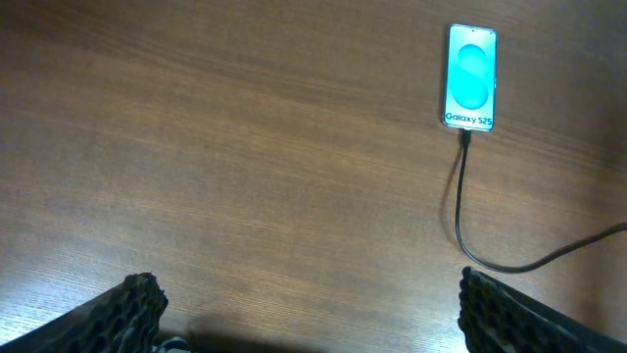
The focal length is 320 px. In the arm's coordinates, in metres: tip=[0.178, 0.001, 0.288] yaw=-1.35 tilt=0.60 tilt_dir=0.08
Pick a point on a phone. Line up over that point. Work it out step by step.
Phone: pixel (471, 67)
Where the gripper would land: (290, 237)
Error right in the picture: about 0.245 m
Error up in the picture: about 0.231 m
Picture right, in the arm's axes = (cos(yaw), sin(yaw)) = (cos(-1.35), sin(-1.35)) = (0.219, -0.976)
Picture up, in the arm's axes = (-sin(yaw), cos(yaw)) = (0.976, 0.219)
Move = error right * picture right + error up * picture up = 0.245 * (0.219, -0.976) + 0.231 * (0.976, 0.219) = (0.279, -0.189) m
Target = tip + move = (0.178, 0.001) + (0.279, -0.189) = (0.457, -0.188) m
Length of the move = sqrt(0.279^2 + (-0.189)^2) = 0.337 m
Lined up before the move (within 0.02 m)? 0.337 >= 0.02, so no
